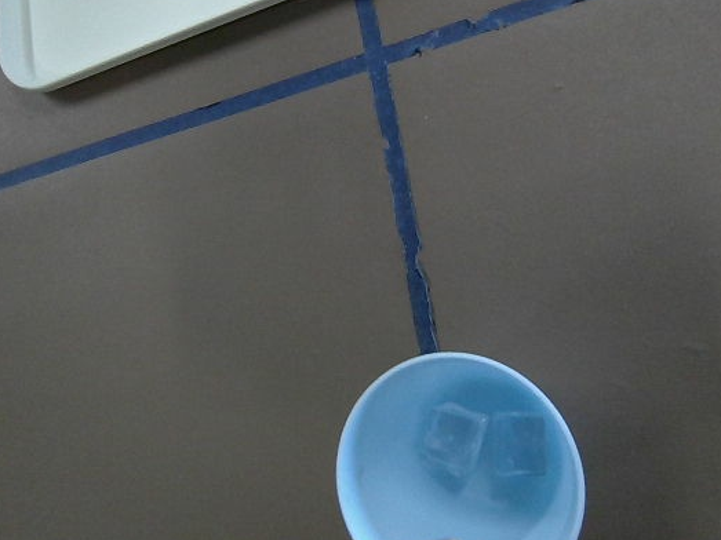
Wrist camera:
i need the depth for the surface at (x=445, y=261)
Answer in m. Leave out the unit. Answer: 0.291
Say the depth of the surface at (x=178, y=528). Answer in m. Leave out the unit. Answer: 0.322
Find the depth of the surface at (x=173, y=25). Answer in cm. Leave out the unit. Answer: 35.5
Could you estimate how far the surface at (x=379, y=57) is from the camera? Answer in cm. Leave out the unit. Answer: 31.2
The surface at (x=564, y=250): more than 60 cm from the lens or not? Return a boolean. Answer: false
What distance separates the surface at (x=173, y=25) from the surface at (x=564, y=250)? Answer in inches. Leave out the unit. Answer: 9.7
